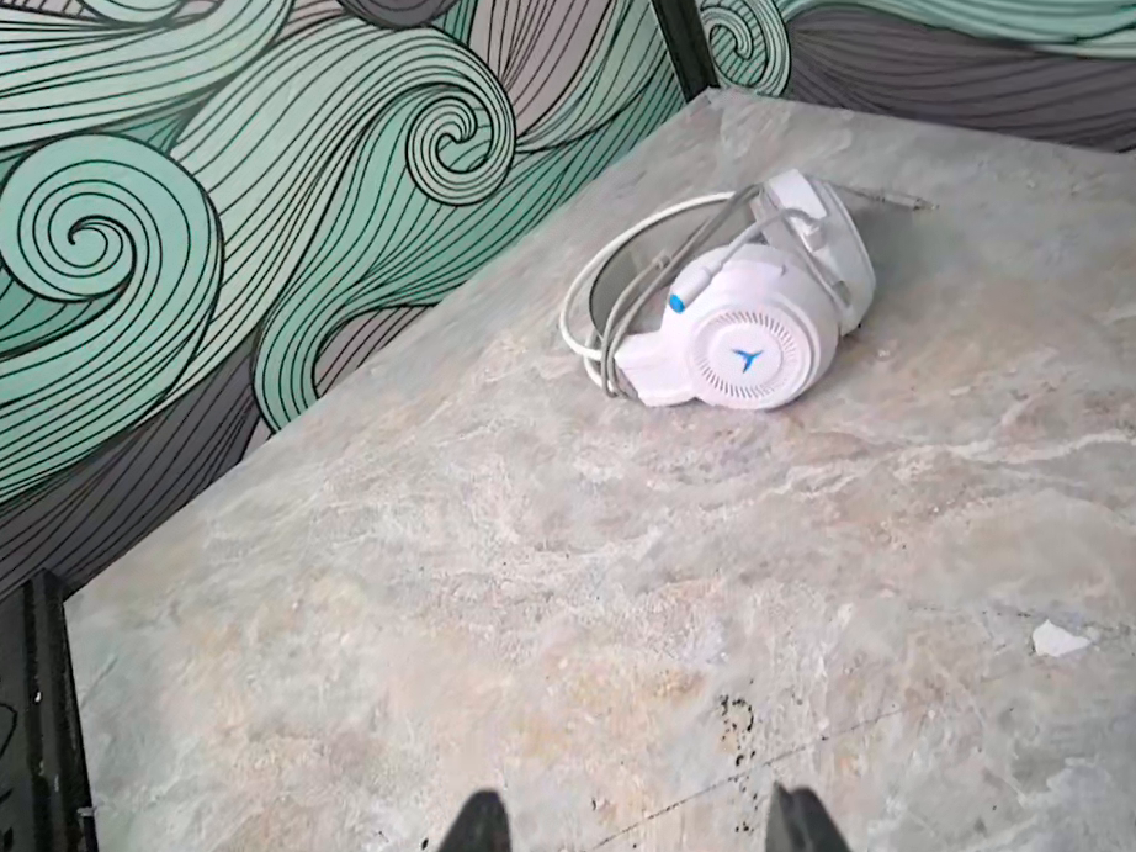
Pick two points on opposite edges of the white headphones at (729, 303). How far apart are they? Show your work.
True size ≈ 17.6 cm
Endpoints: (587, 361), (864, 250)
Apparent size = √((864 - 587)² + (361 - 250)²) = 298 px
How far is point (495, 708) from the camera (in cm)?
42.9
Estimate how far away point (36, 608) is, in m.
0.647
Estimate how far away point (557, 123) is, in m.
0.831
